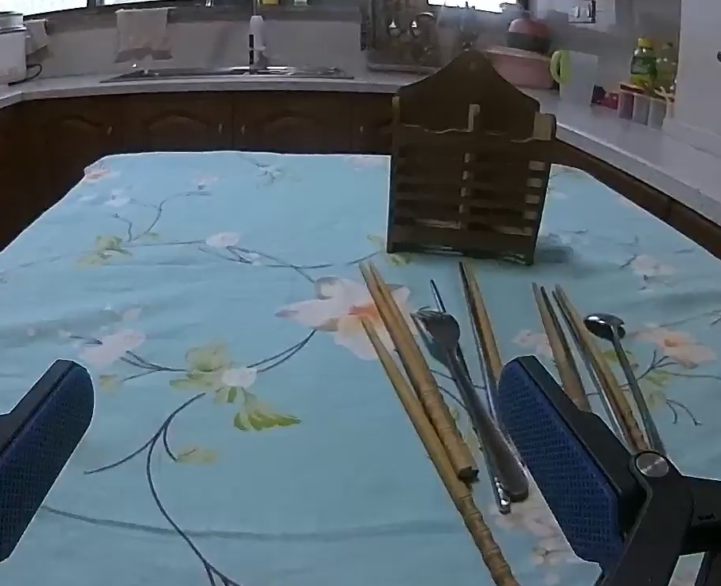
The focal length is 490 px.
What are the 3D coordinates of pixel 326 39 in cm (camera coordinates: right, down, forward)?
(-11.4, -98.7, 174.2)

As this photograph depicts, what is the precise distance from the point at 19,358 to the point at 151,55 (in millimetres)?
1808

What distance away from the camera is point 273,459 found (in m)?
0.228

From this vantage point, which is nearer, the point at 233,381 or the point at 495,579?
the point at 495,579

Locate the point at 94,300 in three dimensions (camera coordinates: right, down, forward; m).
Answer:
(-0.196, 0.011, 0.328)

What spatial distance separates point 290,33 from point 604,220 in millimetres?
1581

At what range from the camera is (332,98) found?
1349 millimetres

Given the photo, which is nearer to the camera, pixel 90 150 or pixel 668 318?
pixel 668 318

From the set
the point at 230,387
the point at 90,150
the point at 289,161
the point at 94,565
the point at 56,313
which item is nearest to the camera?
the point at 94,565

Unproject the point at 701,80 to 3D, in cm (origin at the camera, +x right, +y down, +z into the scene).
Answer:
(75.2, -40.6, 79.1)

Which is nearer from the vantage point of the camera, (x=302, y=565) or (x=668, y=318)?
(x=302, y=565)

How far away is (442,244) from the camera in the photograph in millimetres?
446

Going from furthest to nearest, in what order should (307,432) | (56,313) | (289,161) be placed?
(289,161) > (56,313) > (307,432)

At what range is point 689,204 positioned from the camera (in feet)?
1.820

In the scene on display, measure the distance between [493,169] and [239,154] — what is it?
43.2 cm

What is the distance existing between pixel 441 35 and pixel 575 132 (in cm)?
109.3

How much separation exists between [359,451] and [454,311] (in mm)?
157

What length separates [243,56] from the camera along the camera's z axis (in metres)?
1.724

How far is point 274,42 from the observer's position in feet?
5.630

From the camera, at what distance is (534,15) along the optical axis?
1.870 metres

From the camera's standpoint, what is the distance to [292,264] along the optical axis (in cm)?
40.9

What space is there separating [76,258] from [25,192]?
4.244ft

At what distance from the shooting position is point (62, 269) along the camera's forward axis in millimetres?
360
